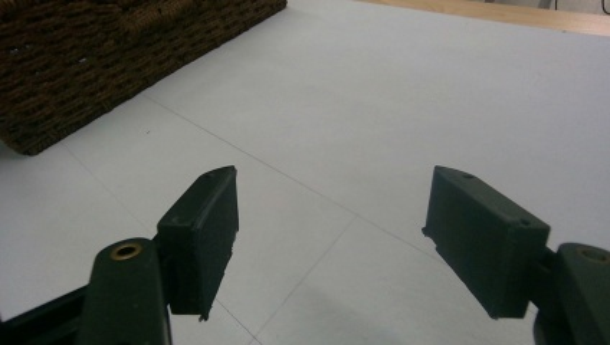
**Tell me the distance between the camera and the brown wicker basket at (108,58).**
30.9 cm

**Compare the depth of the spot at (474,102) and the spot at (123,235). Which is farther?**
the spot at (474,102)

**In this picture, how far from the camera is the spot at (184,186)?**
24.0 cm

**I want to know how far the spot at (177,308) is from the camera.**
6.8 cm

